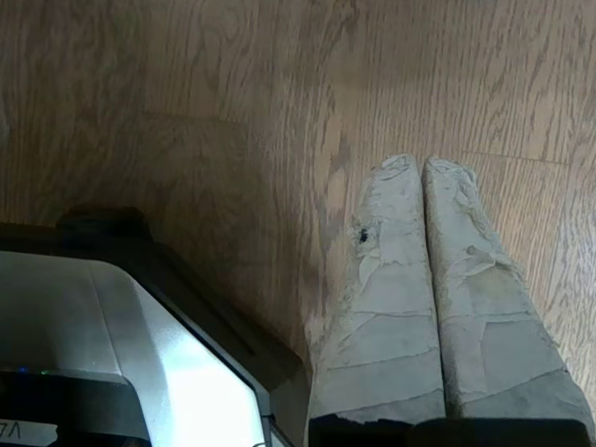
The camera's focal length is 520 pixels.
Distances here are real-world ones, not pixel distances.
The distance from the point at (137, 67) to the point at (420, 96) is 34 cm.
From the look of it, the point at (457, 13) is 57 cm from the camera.
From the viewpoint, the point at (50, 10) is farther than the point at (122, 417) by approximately 21 cm.
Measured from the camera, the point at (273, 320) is 68 cm away.
